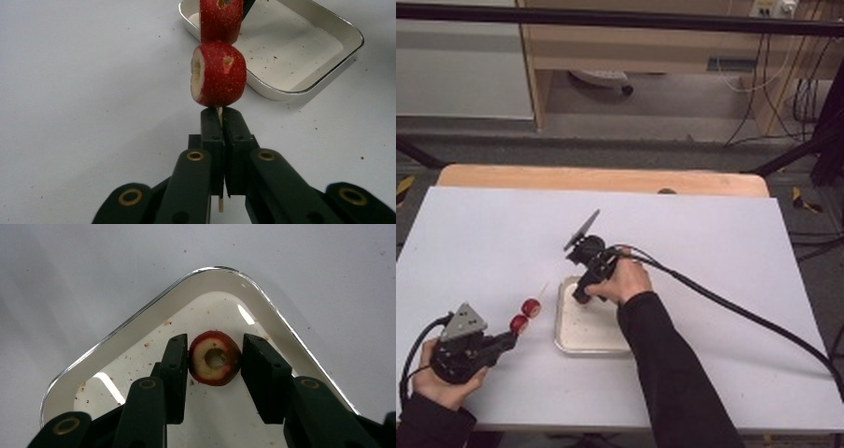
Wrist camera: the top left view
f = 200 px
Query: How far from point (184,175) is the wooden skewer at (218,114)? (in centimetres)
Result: 4.3 centimetres
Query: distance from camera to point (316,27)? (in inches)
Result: 9.1 inches
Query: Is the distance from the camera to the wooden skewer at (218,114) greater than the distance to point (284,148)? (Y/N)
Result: N
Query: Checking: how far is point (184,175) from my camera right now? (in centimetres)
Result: 6.0 centimetres
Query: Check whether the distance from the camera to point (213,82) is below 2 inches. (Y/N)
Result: N
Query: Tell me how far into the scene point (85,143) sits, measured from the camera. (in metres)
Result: 0.131 metres
